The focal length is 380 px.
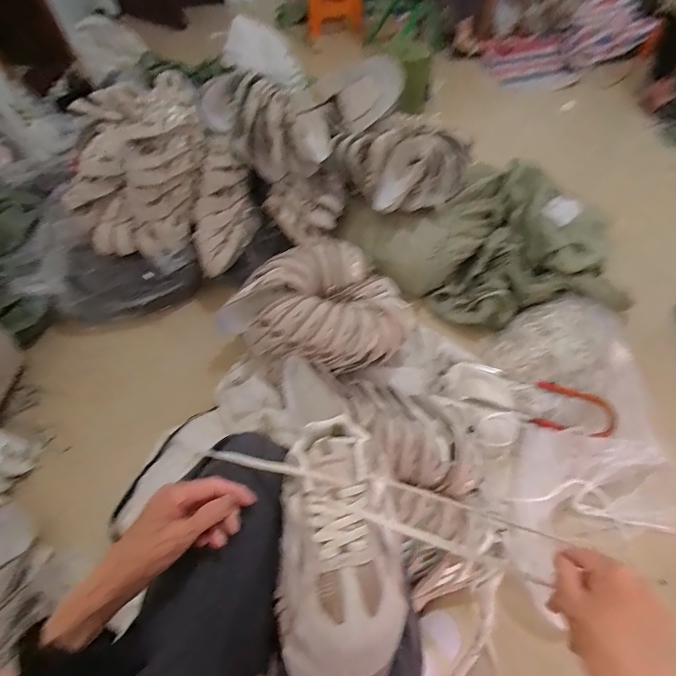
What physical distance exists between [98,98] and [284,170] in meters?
0.537

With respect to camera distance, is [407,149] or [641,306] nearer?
[407,149]

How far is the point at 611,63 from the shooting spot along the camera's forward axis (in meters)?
1.876

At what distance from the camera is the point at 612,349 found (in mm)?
864

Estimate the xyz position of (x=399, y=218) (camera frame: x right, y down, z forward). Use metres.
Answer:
(0.171, -0.333, 1.046)

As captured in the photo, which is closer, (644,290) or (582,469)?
(582,469)

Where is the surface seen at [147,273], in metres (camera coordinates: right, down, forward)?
(-0.532, -0.179, 1.047)

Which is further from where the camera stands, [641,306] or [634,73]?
[634,73]

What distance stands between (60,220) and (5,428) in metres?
0.546

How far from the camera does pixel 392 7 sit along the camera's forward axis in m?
2.117

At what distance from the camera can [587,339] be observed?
872 millimetres

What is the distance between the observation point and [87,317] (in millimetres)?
1060

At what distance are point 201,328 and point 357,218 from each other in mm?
558

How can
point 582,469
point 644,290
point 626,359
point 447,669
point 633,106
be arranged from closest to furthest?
point 447,669 < point 582,469 < point 626,359 < point 644,290 < point 633,106

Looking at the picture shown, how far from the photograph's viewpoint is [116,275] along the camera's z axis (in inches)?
40.15

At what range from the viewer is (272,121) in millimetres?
1040

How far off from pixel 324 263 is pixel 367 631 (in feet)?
2.688

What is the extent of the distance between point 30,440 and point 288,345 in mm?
662

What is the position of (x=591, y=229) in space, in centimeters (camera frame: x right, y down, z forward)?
(70.2, -30.0, 103.9)

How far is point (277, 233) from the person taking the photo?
1.170m

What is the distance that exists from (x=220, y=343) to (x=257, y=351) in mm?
150

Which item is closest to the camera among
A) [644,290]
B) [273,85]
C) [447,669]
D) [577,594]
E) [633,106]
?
[577,594]

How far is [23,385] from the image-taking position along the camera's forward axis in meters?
0.973
